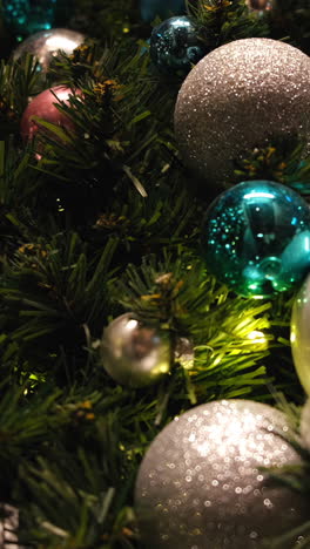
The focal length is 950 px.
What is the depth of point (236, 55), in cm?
58.3
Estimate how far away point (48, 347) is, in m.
0.570
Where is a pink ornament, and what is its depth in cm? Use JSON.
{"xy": [47, 112], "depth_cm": 62.6}
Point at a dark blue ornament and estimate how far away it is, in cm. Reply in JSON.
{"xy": [175, 46], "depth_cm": 64.1}
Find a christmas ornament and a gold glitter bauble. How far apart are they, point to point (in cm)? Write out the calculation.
Christmas ornament: at (134, 352), depth ~ 51.3 cm
Gold glitter bauble: at (49, 45), depth ~ 75.2 cm
Offset across the image ~ 23.6 cm
Depth offset = 75.2 - 51.3 = 23.9 cm
Straight-line distance = sqrt(offset across the image**2 + depth offset**2) = sqrt(23.6**2 + 23.9**2) = 33.6 cm
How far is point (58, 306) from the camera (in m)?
0.556
